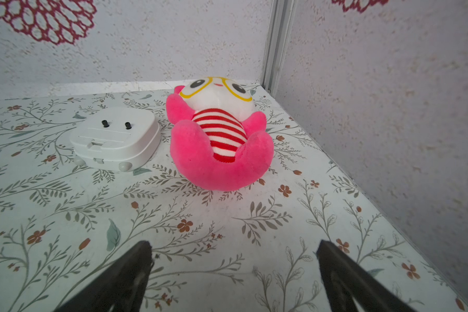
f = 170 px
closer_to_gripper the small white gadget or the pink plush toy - the pink plush toy
